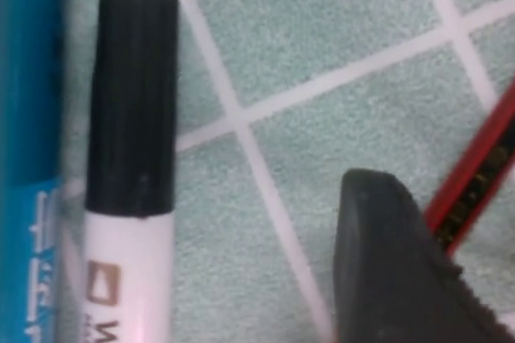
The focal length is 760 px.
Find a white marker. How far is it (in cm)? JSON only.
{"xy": [130, 189], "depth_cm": 12.8}
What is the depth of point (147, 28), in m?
0.129
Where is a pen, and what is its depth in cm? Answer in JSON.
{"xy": [513, 125], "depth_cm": 12.6}
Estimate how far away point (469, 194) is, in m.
0.128
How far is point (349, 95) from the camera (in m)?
0.133
